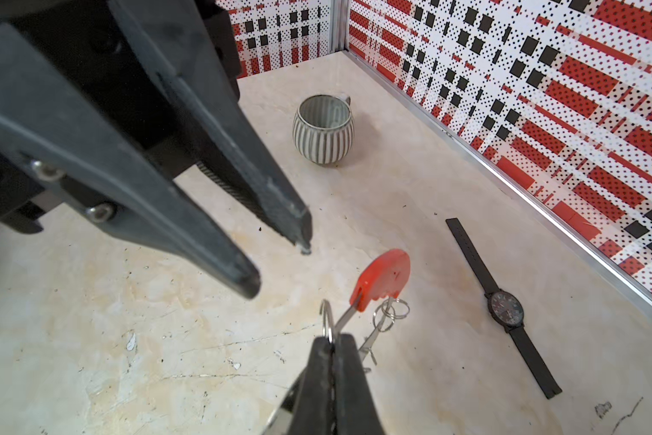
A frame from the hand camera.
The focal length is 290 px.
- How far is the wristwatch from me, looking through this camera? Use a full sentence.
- The wristwatch sits 35.0 cm from the camera.
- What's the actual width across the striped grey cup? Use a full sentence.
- The striped grey cup is approximately 9.4 cm in width.
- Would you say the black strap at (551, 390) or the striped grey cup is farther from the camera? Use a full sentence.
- Out of the black strap at (551, 390) and the striped grey cup, the one further from the camera is the striped grey cup.
